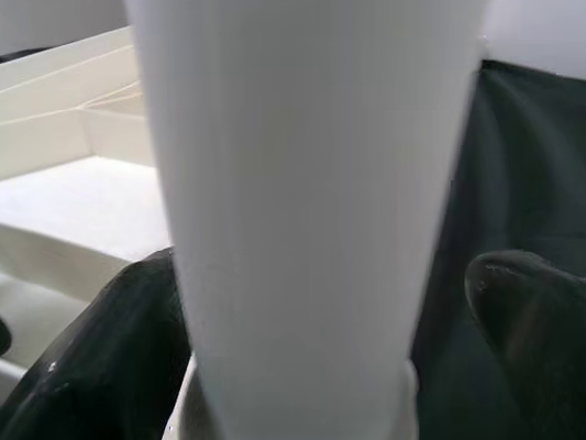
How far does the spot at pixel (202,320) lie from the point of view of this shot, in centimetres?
The spot at pixel (202,320) sits about 6 cm away.
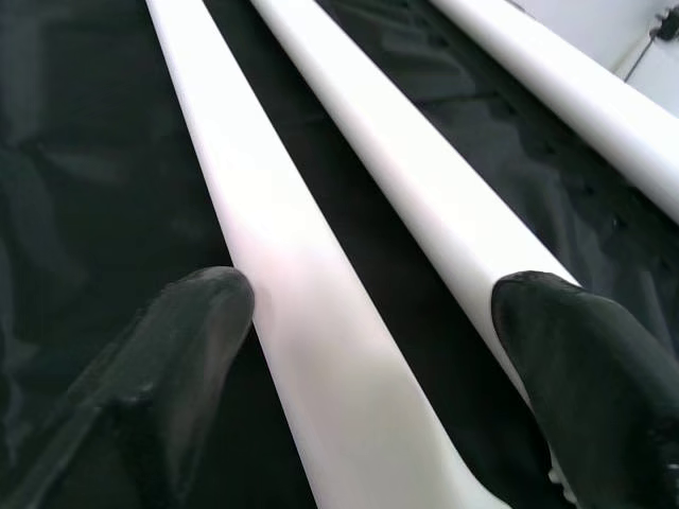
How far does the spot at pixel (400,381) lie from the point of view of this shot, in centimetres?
The spot at pixel (400,381) sits about 11 cm away.
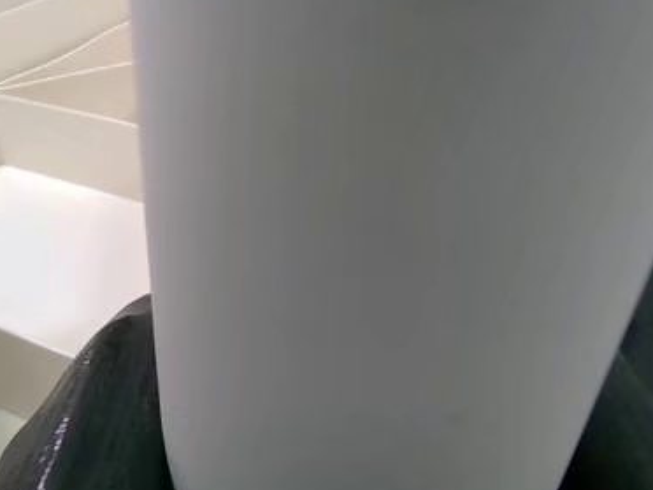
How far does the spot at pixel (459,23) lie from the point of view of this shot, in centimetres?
The spot at pixel (459,23) sits about 5 cm away.
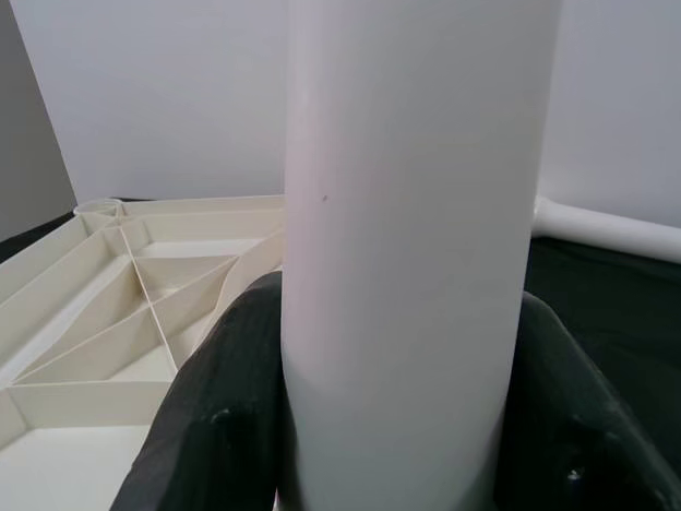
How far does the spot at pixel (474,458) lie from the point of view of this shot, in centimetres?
The spot at pixel (474,458) sits about 6 cm away.
